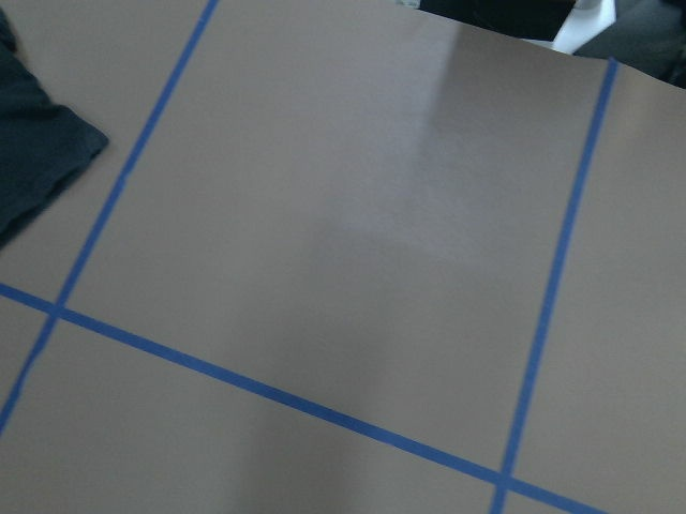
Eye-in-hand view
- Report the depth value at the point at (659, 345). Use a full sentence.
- Seen from the camera, the point at (659, 345) lies at a depth of 0.423m.
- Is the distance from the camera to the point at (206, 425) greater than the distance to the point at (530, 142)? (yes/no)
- no
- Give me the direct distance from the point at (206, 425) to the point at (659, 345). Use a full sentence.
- The point at (206, 425) and the point at (659, 345) sit about 0.389m from each other.
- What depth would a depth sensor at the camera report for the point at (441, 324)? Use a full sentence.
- The point at (441, 324) is at a depth of 0.428m.
